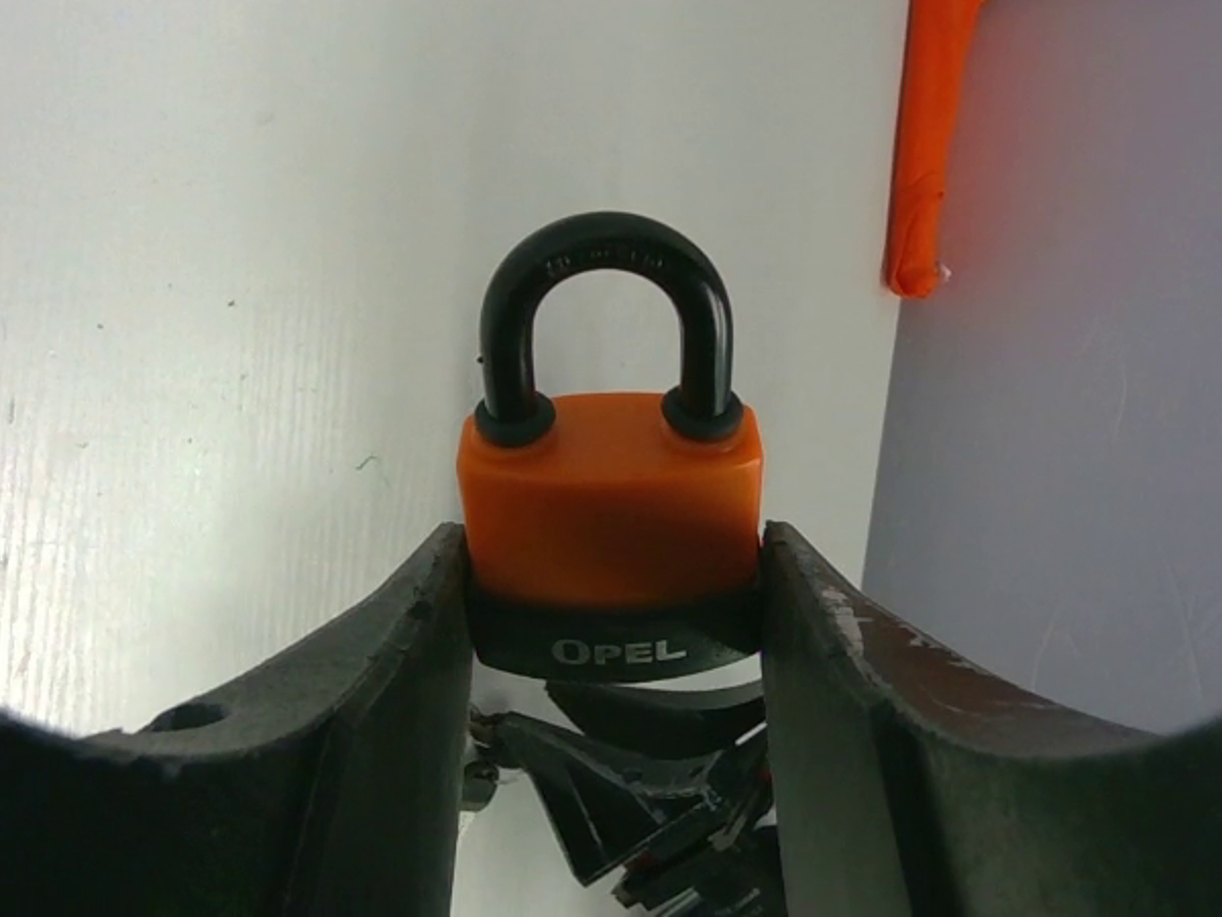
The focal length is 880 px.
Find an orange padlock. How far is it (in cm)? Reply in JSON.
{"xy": [609, 479], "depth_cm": 11.6}
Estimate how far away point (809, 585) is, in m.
0.11
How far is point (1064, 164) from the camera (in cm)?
73.7
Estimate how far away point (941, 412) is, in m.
0.80
